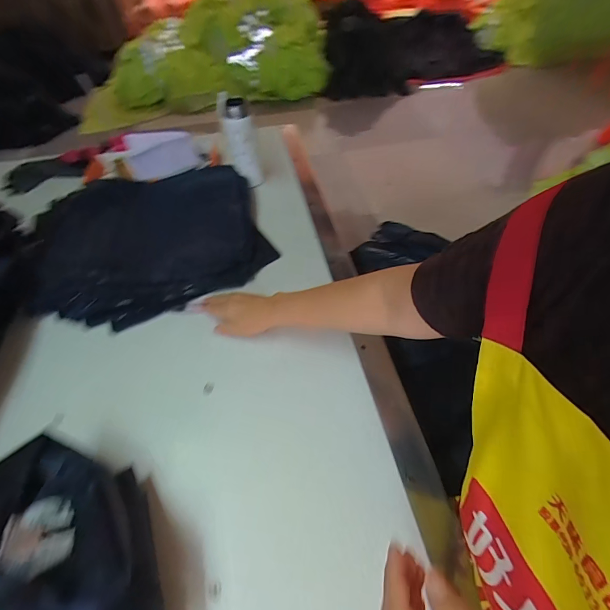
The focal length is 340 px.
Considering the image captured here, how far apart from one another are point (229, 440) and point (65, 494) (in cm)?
19.6

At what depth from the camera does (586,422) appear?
19.0 cm

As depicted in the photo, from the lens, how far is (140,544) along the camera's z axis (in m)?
0.356

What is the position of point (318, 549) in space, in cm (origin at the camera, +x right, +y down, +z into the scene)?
(1.6, 29.4, 40.6)

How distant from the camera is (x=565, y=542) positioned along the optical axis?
19.8cm

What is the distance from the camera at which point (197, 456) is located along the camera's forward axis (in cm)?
48.1

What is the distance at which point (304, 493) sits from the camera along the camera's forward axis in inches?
17.67

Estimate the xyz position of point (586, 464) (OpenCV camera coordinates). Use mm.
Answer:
(158, 90, 189)

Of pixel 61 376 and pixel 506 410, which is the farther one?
pixel 61 376

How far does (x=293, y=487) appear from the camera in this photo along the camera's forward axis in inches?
17.96

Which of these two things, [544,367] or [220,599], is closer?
[544,367]

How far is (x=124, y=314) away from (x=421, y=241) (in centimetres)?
84.6

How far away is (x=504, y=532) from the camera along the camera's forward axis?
240 millimetres

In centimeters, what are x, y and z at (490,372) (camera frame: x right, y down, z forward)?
(14.2, 5.1, 25.8)

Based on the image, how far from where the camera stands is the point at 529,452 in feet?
0.751

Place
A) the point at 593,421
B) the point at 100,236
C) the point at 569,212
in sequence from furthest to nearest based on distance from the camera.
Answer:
the point at 100,236, the point at 569,212, the point at 593,421

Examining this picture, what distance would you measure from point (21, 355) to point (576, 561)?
0.739m

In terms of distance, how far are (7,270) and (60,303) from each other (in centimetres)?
9.2

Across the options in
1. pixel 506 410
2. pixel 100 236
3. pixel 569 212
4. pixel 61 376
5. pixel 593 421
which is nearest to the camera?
pixel 593 421

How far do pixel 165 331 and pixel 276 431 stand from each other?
26.1cm

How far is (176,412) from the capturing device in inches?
20.62

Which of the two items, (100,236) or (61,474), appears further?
(100,236)

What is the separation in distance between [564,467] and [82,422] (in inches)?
23.49
